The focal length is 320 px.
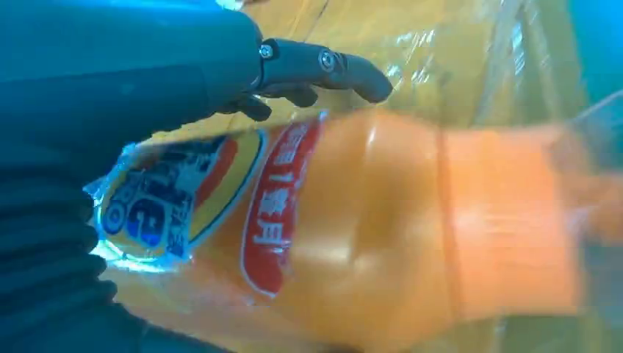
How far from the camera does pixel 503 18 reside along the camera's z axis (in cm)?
21.0

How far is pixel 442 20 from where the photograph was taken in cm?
23.7

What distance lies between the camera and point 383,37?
25.4 centimetres

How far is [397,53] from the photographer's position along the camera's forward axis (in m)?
0.233

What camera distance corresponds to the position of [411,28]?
247 millimetres

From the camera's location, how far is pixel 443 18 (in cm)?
23.9
